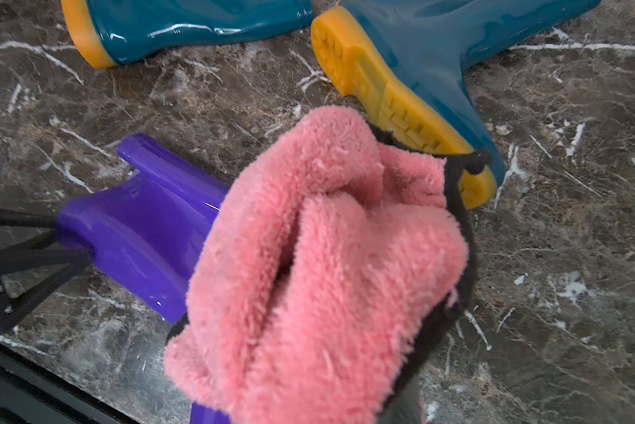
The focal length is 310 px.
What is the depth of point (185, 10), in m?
0.354
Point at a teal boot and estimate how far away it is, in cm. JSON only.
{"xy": [141, 6], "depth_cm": 35.0}
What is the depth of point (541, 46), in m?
0.341
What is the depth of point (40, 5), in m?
0.422
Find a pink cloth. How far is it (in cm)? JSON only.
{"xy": [335, 255], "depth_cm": 7.1}
